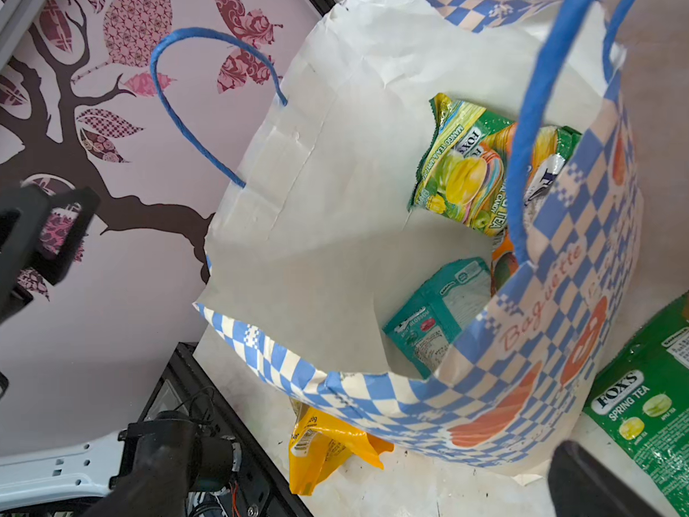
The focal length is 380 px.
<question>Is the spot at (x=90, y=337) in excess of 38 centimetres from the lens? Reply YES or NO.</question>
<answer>YES</answer>
